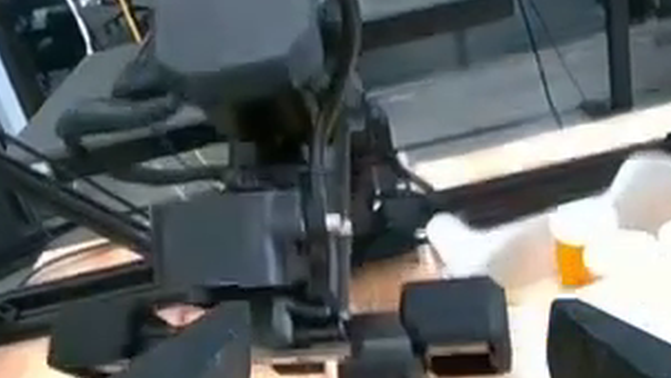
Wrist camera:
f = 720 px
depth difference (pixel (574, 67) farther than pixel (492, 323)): 308.3 centimetres
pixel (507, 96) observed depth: 323.0 centimetres
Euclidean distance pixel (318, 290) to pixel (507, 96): 310.0 centimetres
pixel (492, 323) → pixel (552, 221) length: 26.9 centimetres
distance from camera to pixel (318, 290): 26.4 centimetres
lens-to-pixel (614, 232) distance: 49.4 centimetres
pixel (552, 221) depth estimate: 51.7 centimetres
